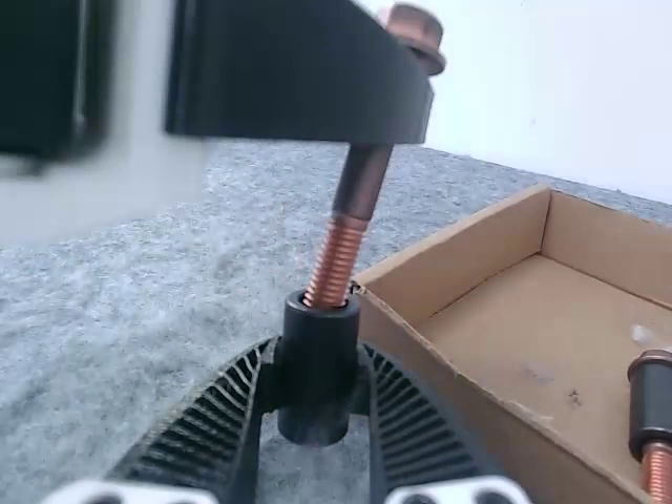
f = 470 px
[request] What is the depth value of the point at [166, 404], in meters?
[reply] 0.175 meters
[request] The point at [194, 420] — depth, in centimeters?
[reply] 8.9 centimeters
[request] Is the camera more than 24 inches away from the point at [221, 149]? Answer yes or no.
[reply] no
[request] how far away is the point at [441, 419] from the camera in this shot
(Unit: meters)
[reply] 0.089 meters
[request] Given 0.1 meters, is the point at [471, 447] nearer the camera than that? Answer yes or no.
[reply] yes
